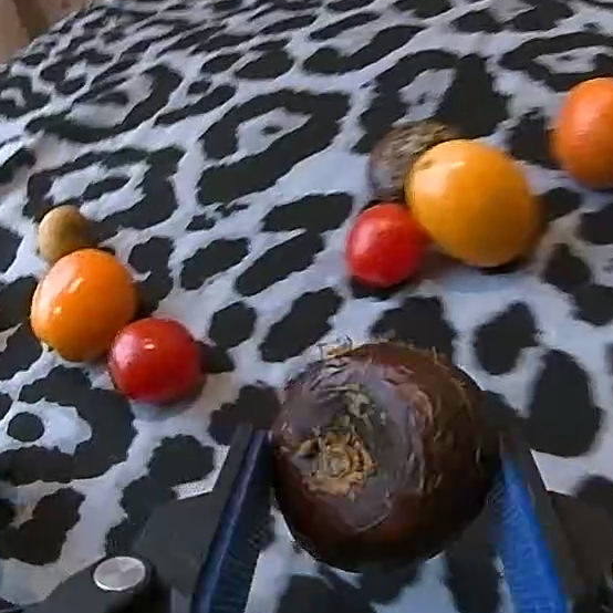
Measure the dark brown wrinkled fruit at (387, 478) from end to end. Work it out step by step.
Real span ≈ 3.7 cm
Endpoints: (369, 344), (399, 562)
Apparent span = √((399 − 369)² + (562 − 344)²) = 220 px
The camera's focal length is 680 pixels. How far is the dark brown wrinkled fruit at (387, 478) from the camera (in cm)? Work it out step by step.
Depth = focal length × real span ÷ apparent span = 680 × 3.7 ÷ 220 = 11.4 cm
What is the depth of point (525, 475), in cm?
9.8
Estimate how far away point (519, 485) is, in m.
0.097
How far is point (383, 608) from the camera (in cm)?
15.7
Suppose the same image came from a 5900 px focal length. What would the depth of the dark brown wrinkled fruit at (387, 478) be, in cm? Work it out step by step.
Depth = focal length × real span ÷ apparent span = 5900 × 3.7 ÷ 220 = 99.2 cm
